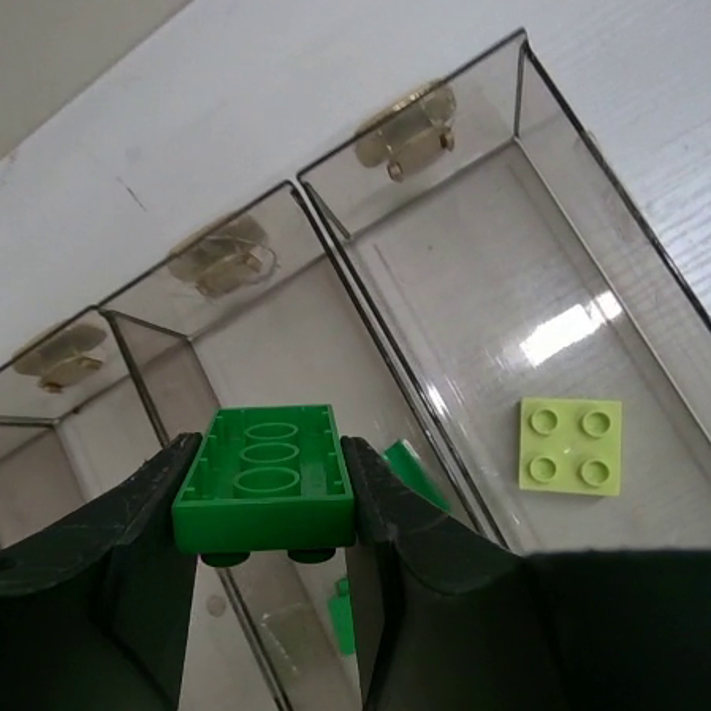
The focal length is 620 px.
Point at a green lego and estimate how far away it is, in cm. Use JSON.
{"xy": [569, 436], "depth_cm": 20.5}
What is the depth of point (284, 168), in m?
0.27
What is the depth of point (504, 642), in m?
0.04
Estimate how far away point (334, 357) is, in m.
0.25
